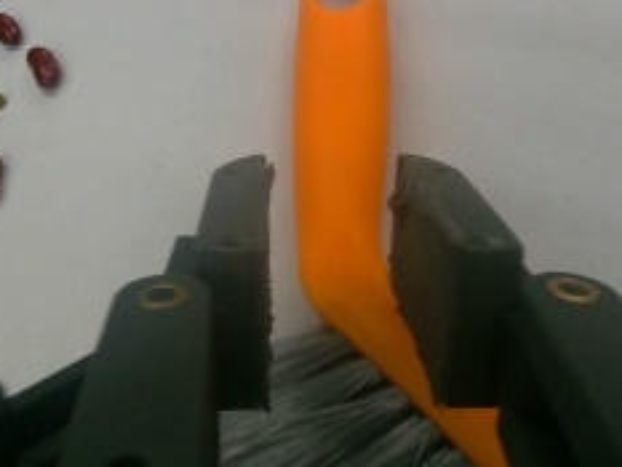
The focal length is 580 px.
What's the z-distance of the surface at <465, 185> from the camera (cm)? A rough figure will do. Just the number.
9
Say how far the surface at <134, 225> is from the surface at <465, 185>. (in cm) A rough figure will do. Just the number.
10
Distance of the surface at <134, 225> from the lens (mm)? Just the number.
154
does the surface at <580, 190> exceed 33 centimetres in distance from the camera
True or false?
false
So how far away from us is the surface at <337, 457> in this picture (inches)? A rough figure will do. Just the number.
5
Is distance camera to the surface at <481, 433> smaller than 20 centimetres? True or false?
true
